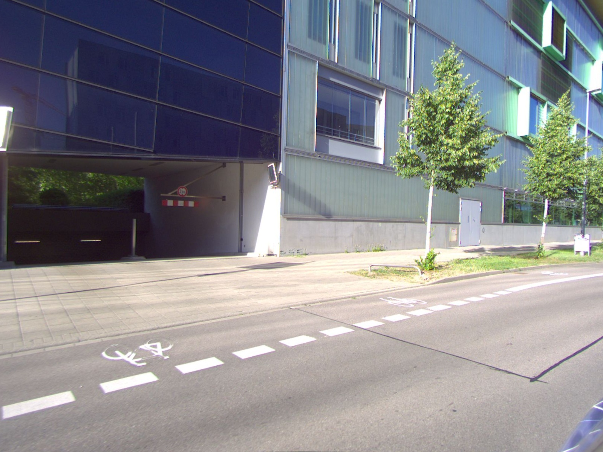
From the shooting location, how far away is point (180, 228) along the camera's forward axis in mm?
20317

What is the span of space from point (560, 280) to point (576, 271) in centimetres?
308

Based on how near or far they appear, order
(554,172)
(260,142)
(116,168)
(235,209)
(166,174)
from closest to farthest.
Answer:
(260,142), (235,209), (554,172), (116,168), (166,174)

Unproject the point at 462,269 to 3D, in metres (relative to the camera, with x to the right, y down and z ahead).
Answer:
(5.22, 1.36, 12.09)

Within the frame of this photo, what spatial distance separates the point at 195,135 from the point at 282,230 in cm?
431

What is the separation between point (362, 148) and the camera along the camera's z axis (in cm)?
1620

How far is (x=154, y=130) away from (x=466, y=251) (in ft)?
48.6

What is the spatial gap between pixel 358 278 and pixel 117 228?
19.0m

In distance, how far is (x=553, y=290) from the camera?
903 centimetres

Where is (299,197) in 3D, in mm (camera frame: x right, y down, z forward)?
(-97, -1019, 14060)

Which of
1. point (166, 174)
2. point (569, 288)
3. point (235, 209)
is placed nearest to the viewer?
point (569, 288)

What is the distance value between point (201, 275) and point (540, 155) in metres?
15.7

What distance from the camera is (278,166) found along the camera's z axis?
13.5 meters

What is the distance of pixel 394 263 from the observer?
12.9 metres

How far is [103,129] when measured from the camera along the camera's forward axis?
9727 mm

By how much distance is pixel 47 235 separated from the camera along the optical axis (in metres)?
23.9

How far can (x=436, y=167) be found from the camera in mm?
12045

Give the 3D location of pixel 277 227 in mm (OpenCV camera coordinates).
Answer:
(-865, 40, 13560)

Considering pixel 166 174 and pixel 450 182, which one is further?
pixel 166 174

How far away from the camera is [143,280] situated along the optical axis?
326 inches

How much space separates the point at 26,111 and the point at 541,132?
19.8 meters

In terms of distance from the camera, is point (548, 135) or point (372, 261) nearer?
point (372, 261)

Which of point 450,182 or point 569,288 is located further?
point 450,182
